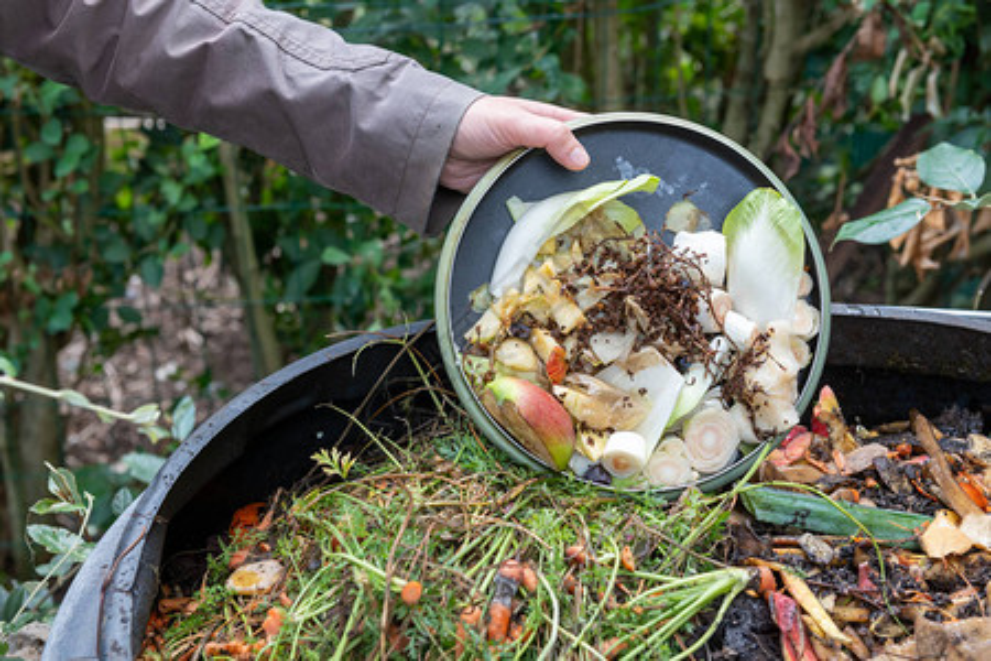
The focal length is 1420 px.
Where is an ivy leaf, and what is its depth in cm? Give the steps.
Location: (884, 223)
Endpoints: (833, 241), (930, 208)
Size in the image = sqrt((930 - 833)^2 + (241 - 208)^2) = 102 px
True size: about 6.9 cm
Depth = focal length * true size / size in the image = 1420 * 6.9 / 102 = 96.1 cm
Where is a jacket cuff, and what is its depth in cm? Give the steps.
Location: (432, 157)
Endpoints: (419, 232), (448, 80)
Size in the image = sqrt((448 - 419)^2 + (232 - 80)^2) = 155 px
True size: about 9.8 cm
Depth = focal length * true size / size in the image = 1420 * 9.8 / 155 = 89.8 cm
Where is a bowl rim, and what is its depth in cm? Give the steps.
Location: (452, 351)
Endpoints: (434, 302), (826, 302)
Size in the image = 826 - 434 = 392 px
True size: about 23.8 cm
Depth = focal length * true size / size in the image = 1420 * 23.8 / 392 = 86.2 cm
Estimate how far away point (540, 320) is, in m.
0.87
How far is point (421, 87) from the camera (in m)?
0.89
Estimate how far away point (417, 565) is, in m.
0.76
